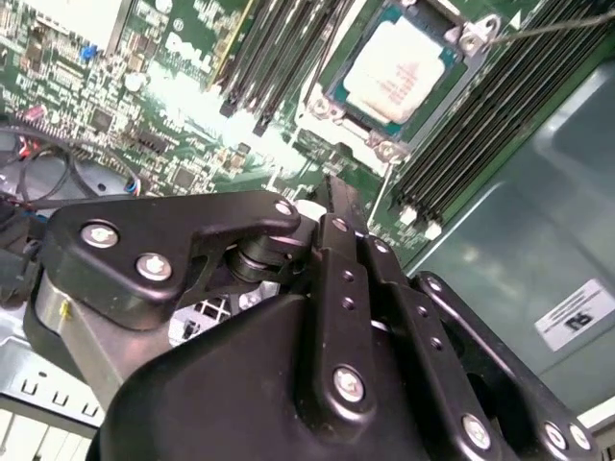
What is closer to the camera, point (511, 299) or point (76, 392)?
point (511, 299)

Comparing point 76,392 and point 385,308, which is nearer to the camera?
point 385,308

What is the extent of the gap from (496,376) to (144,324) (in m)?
0.089

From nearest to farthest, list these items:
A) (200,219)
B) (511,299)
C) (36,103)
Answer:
(200,219), (511,299), (36,103)

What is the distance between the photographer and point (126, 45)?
0.676ft

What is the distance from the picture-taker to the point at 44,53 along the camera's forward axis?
209mm

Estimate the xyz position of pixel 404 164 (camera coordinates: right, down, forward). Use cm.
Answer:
(6.0, -3.9, 23.5)

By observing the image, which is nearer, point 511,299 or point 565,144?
point 511,299

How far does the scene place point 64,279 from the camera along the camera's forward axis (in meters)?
0.069

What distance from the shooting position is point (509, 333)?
0.173 m

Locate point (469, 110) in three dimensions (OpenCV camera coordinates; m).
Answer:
(0.093, -0.066, 0.215)

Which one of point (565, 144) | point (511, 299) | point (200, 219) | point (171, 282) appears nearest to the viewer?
point (171, 282)

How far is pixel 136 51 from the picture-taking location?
20.8cm

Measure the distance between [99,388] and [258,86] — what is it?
0.180 m

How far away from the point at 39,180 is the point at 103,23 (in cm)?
11.8

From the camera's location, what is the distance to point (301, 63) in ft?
0.676

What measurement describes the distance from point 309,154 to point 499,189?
11.7 centimetres

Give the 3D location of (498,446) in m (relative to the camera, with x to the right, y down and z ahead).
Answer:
(0.034, 0.039, 0.067)

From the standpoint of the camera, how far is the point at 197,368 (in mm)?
62

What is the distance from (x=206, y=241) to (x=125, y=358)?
3.4cm

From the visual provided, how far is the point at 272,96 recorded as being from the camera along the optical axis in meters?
0.214

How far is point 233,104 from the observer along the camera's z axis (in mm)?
206

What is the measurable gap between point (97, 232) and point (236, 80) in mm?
159
